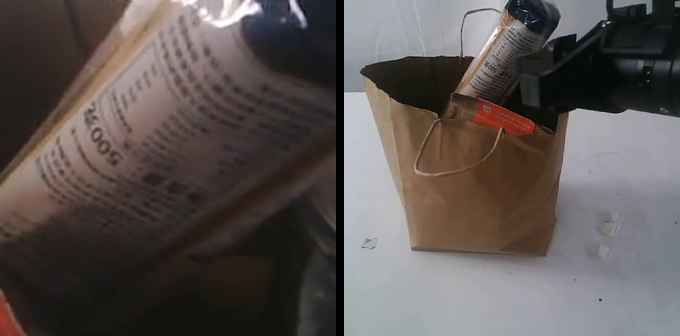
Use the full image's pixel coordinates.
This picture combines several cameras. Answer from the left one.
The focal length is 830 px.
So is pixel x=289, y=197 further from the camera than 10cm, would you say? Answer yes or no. yes
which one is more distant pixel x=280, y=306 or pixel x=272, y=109 pixel x=280, y=306
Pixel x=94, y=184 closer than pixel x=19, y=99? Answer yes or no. yes
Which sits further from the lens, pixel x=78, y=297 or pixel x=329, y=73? pixel x=78, y=297
